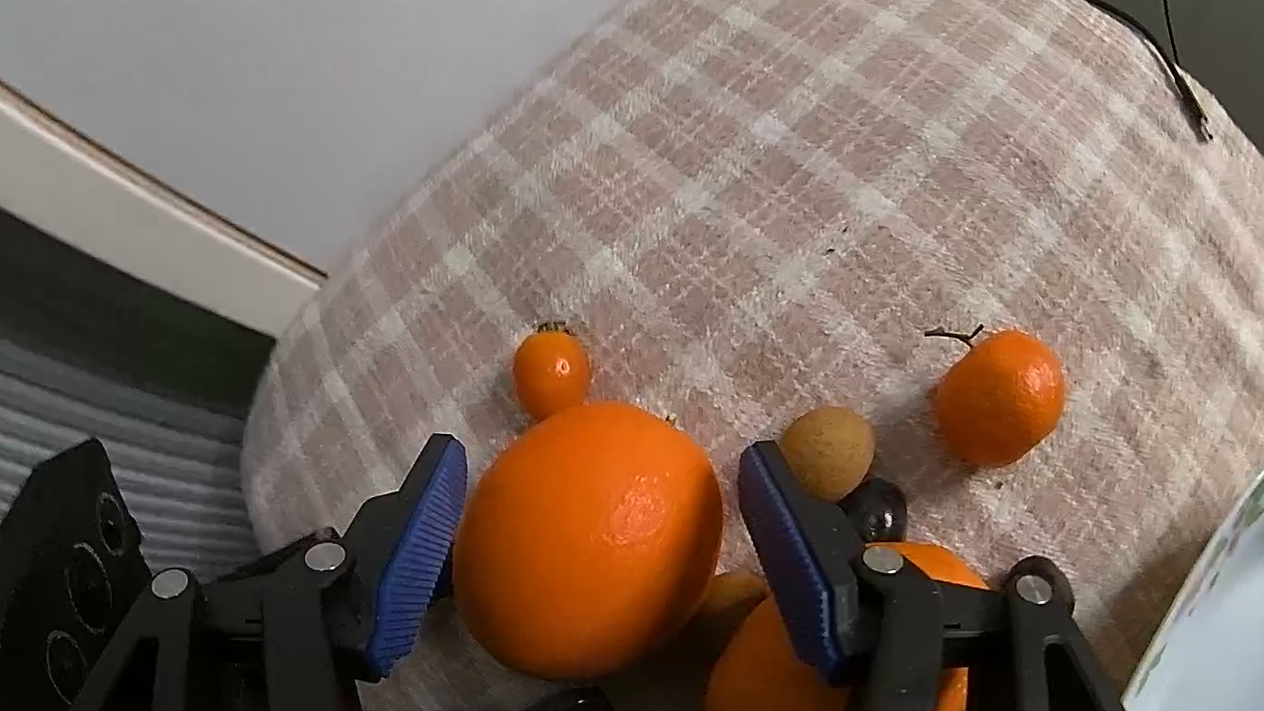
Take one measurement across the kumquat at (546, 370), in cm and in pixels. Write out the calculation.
Actual size ≈ 2.6 cm
Edges: (513, 385), (588, 352)
Size in pixels = sqrt((588 - 513)^2 + (385 - 352)^2) = 82 px
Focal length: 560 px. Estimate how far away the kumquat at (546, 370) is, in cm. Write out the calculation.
Depth = focal length * actual size / size in pixels = 560 * 2.6 / 82 = 17.8 cm
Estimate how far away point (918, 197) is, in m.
0.162
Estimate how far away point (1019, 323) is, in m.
0.139
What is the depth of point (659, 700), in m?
0.142
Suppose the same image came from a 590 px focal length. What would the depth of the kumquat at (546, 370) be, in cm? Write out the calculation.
Depth = focal length * actual size / size in pixels = 590 * 2.6 / 82 = 18.7 cm
